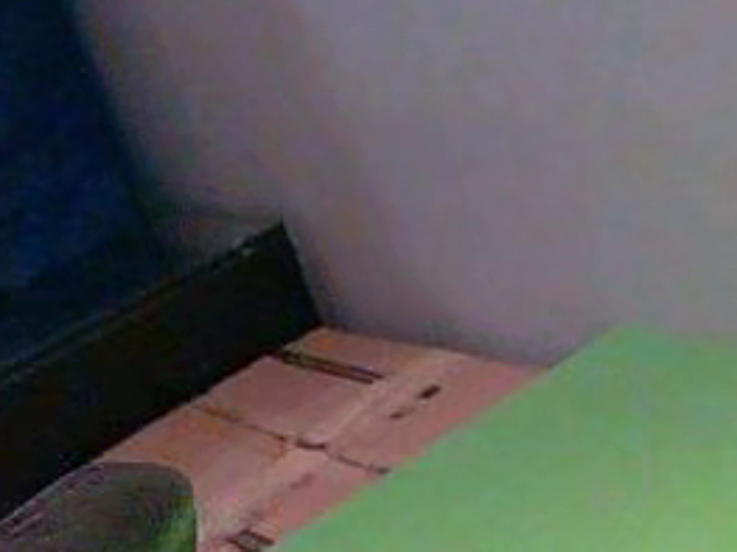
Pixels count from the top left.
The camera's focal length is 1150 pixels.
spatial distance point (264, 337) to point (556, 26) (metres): 0.452
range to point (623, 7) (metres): 0.682
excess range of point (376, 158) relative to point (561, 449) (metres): 0.269
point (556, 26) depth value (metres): 0.732
